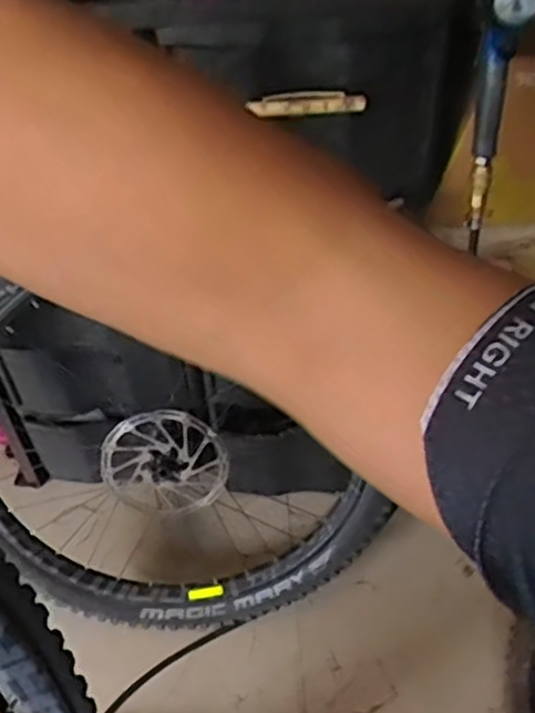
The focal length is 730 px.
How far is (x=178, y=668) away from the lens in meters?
1.09

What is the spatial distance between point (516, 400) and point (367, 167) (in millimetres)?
829

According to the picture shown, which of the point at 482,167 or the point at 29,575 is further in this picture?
the point at 29,575

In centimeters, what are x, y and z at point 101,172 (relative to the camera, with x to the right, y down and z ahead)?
(-4.2, -4.7, 18.6)

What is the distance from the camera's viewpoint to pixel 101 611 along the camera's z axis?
1130 millimetres

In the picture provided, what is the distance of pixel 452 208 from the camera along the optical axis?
3.260 ft

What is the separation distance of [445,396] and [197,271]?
0.248ft

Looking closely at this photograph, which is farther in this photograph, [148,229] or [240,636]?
[240,636]

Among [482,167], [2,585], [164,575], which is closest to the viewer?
[2,585]

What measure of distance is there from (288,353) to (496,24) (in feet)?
2.23

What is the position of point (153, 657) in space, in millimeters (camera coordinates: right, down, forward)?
(-185, 488, 1141)

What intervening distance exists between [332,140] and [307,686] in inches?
32.40

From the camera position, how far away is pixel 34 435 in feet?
4.29

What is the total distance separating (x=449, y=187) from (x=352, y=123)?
146 mm

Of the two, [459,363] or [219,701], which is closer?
[459,363]

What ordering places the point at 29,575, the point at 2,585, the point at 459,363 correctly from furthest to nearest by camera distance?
the point at 29,575 > the point at 2,585 > the point at 459,363

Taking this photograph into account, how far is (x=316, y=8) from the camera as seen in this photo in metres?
0.84

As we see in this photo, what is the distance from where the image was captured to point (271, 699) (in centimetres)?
111.7

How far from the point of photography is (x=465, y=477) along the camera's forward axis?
188 mm

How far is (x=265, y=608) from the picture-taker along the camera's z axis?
3.735ft

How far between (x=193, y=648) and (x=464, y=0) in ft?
3.18

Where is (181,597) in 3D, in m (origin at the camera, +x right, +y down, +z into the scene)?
(-0.138, 0.386, 1.136)

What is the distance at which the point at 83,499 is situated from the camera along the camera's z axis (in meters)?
1.34
